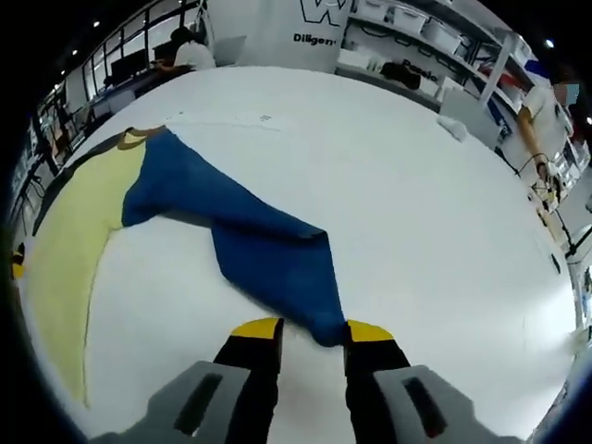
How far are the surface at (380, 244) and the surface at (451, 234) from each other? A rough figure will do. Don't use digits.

twelve centimetres

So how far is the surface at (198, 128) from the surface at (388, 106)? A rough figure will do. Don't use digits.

fifty centimetres

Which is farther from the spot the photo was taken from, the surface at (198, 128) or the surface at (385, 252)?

the surface at (198, 128)

